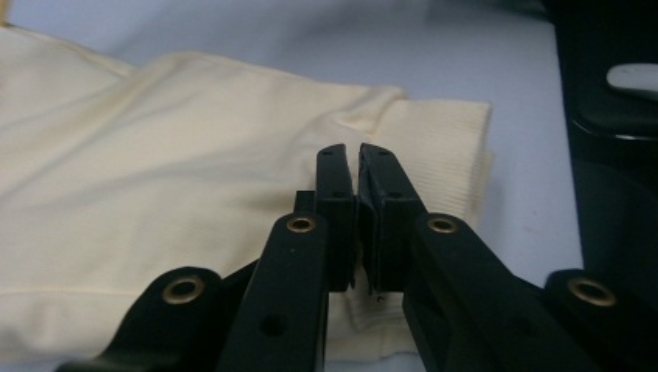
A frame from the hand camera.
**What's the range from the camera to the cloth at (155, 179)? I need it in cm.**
The cloth at (155, 179) sits about 11.8 cm away.

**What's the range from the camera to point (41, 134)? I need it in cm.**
Point (41, 134) sits about 16.1 cm away.

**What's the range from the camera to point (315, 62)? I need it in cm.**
Point (315, 62) sits about 20.9 cm away.

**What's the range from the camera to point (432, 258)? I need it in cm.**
Point (432, 258) sits about 6.4 cm away.

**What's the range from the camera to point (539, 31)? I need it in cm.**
Point (539, 31) sits about 20.6 cm away.

